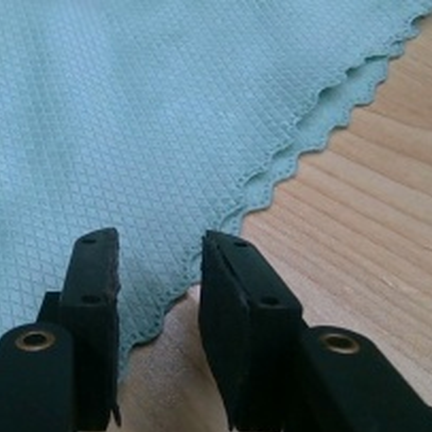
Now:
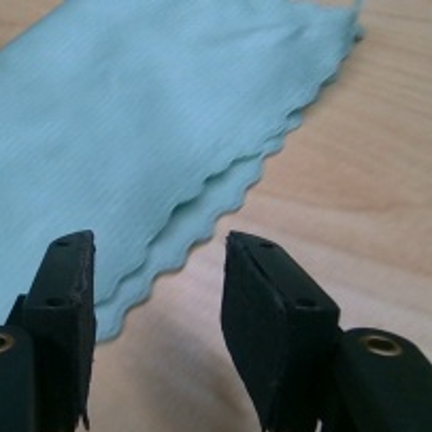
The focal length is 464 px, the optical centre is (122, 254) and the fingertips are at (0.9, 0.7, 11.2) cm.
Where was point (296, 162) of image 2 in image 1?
[393, 85]
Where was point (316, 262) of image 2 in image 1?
[411, 176]
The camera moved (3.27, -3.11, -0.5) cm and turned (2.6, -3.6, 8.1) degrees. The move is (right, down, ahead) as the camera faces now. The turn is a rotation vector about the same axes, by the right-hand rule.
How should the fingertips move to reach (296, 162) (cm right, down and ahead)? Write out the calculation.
Match in image 1: (393, 85)
Lens distortion: small
Corrected for the turn = (393, 85) rotated by (-2.6, 3.6, -8.1) degrees = (402, 64)
Shift in x = 402 − 296 = 106 px
Pixels from centre = 402 − 122 = 280 px
Depth = (focal length × move right − pixels from centre × move ahead) ÷ shift = (464 × 3.27 − 280 × (-0.5)) ÷ 106 = (1517.28 − (-140)) ÷ 106 = 1657.28 ÷ 106 = 15.6 cm
Right of the camera = (x − centre x) × depth ÷ focal length = (296 − 122) × 15.6 ÷ 464 = 5.9 cm
Down from the camera = (y − centre y) × depth ÷ focal length = (162 − 254) × 15.6 ÷ 464 = -3.1 cm
From the fingertips = (right, down, depth) − fingertips = (5.9, -3.1, 15.6) − (0.9, 0.7, 11.2) = (5.0, -3.8, 4.4) cm
Between the fingers? no
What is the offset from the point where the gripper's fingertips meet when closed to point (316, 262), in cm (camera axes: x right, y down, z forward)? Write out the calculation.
Match in image 1: (411, 176)
Lens distortion: small
Corrected for the turn = (411, 176) rotated by (-2.6, 3.6, -8.1) degrees = (437, 151)
Shift in x = 437 − 316 = 121 px
Pixels from centre = 437 − 122 = 315 px
Depth = (focal length × move right − pixels from centre × move ahead) ÷ shift = (464 × 3.27 − 315 × (-0.5)) ÷ 121 = (1517.28 − (-157.5)) ÷ 121 = 1674.78 ÷ 121 = 13.8 cm
Right of the camera = (x − centre x) × depth ÷ focal length = (316 − 122) × 13.8 ÷ 464 = 5.8 cm
Down from the camera = (y − centre y) × depth ÷ focal length = (262 − 254) × 13.8 ÷ 464 = 0.2 cm
From the fingertips = (right, down, depth) − fingertips = (5.8, 0.2, 13.8) − (0.9, 0.7, 11.2) = (4.9, -0.5, 2.6) cm
Between the fingers? no
